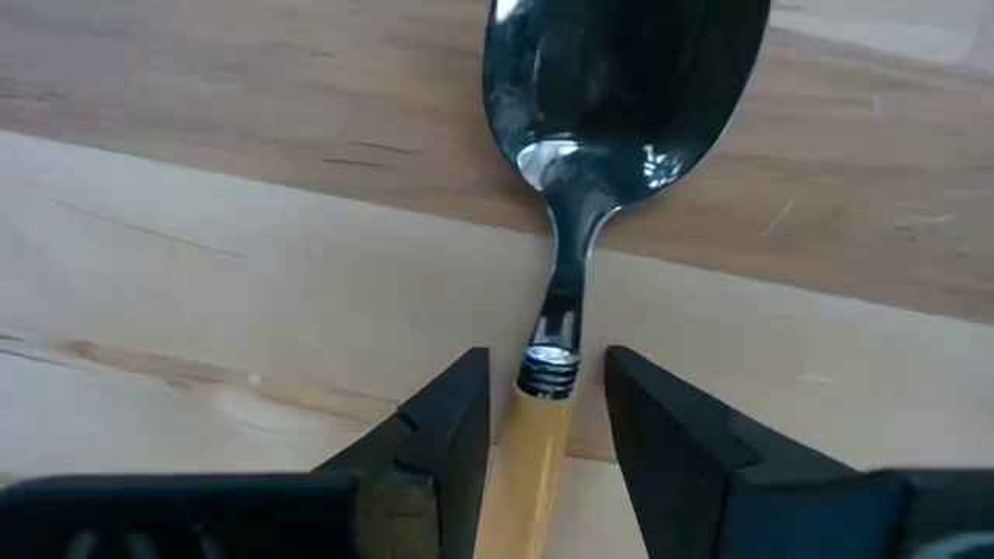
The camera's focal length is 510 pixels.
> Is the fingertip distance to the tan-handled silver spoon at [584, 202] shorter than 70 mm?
Yep.
